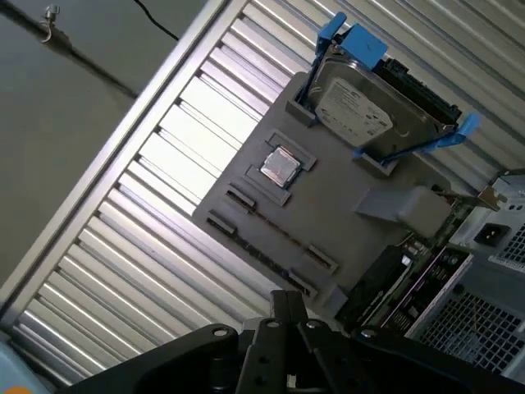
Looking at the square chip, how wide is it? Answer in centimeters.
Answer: approximately 3.6 centimeters
